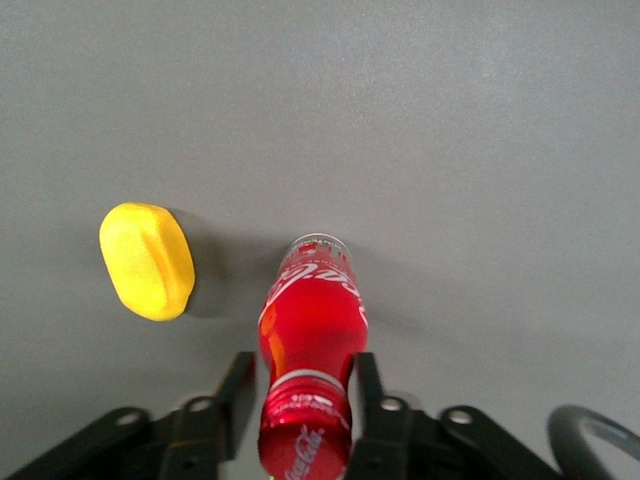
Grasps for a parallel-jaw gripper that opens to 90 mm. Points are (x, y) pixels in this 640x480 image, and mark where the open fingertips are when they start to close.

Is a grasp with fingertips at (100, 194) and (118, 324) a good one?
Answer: No

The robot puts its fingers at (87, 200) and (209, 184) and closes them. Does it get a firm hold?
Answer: No

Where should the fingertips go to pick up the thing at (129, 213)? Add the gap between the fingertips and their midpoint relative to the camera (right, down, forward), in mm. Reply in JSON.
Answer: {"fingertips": [[154, 189], [178, 318]], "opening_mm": 89, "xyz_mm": [-105, 10, 256]}

